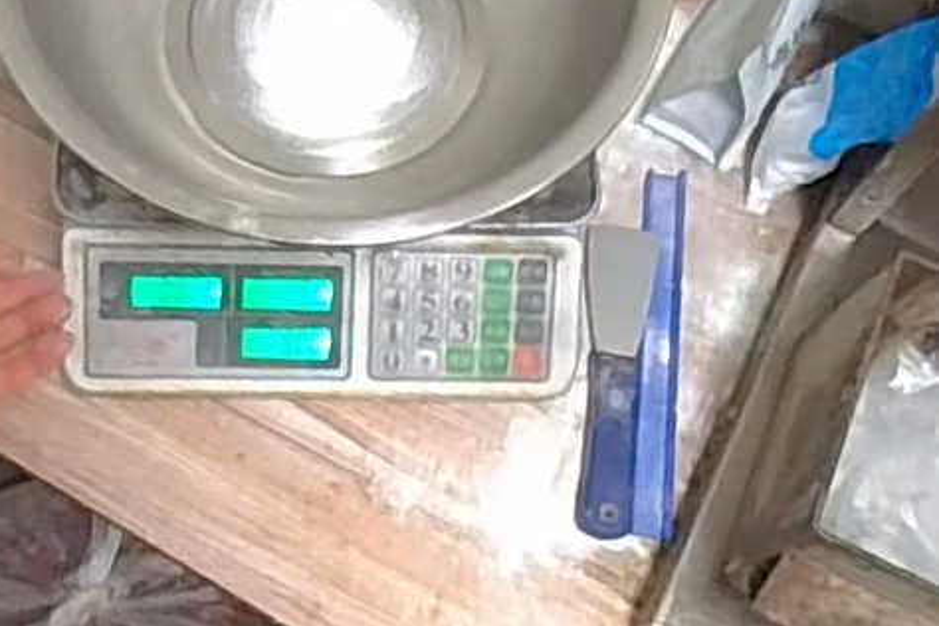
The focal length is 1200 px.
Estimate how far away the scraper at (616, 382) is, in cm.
79.2
